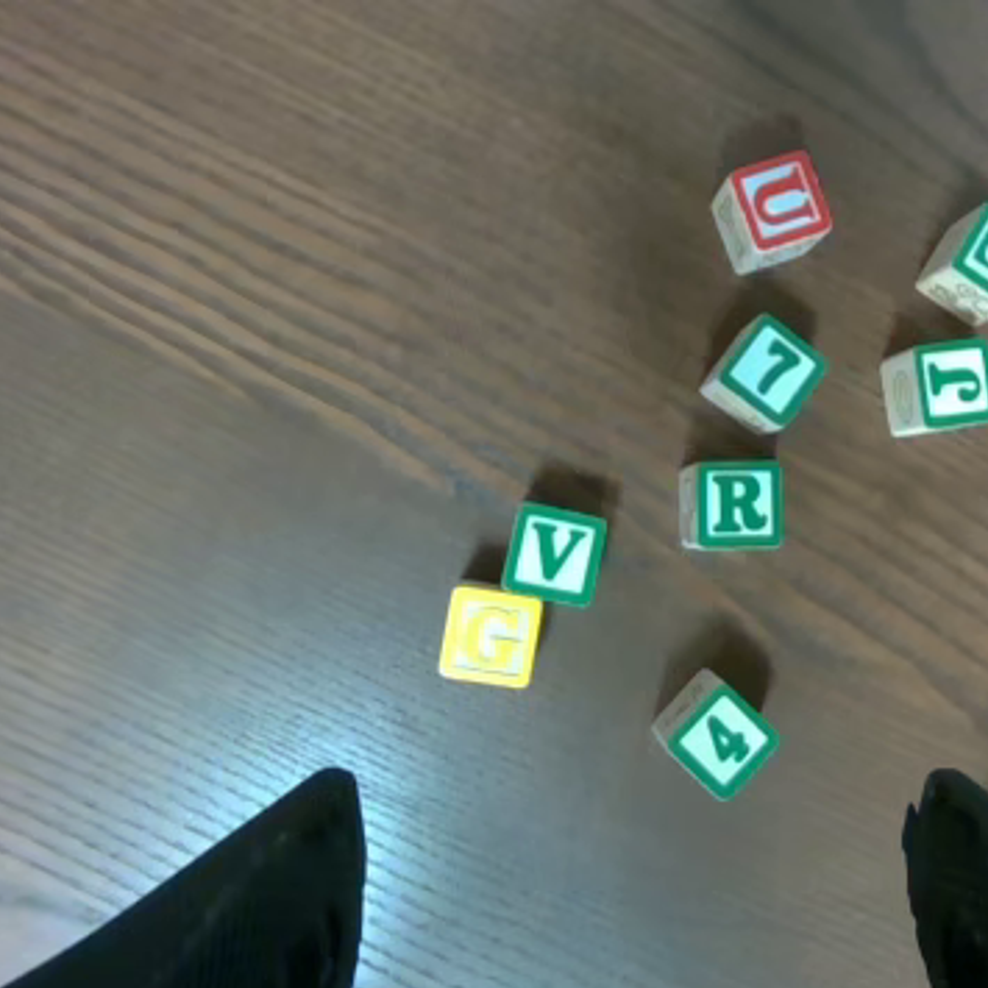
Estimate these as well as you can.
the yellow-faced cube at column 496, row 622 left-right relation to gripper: left
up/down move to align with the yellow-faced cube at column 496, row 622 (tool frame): 0.096 m down
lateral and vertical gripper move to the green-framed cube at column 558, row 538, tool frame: 0.024 m to the left, 0.073 m down
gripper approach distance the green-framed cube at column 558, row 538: 0.196 m
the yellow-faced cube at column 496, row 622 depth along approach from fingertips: 0.181 m
